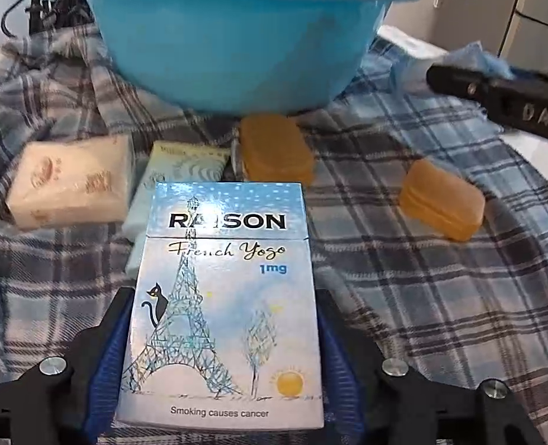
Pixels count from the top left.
Measured from the camera, the closer of point 407,66 and point 483,339 is point 483,339.
Of point 34,154 and point 390,346, the more distant from the viewpoint is point 34,154.
The range from the camera to point 112,368 is 3 in.
In terms of distance to the camera, between point 414,319 and point 411,87 the larger belongs to point 411,87.
A string stretched from point 34,154 to point 483,339 would measure 11 in.
The distance from point 407,66 to point 390,346 is 7 in.
